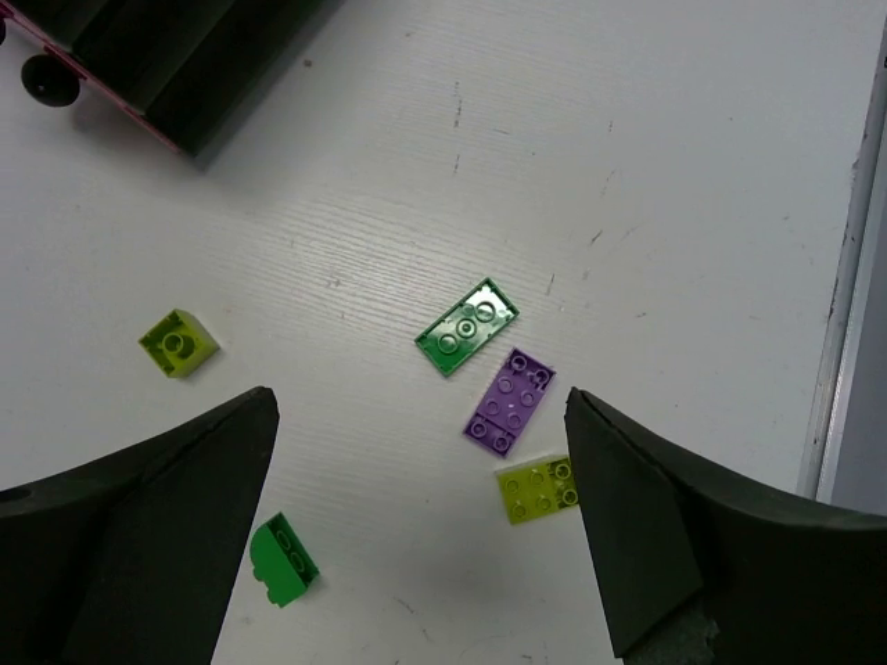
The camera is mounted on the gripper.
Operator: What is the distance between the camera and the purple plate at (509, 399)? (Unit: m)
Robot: 0.339 m
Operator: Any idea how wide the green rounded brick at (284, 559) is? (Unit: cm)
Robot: 3.4 cm
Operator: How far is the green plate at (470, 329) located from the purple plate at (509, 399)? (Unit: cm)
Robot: 5.4 cm
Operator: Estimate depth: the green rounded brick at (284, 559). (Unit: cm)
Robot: 32.1 cm
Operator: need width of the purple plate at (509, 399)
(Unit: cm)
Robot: 3.1 cm
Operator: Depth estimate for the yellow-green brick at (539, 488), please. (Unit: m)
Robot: 0.336 m
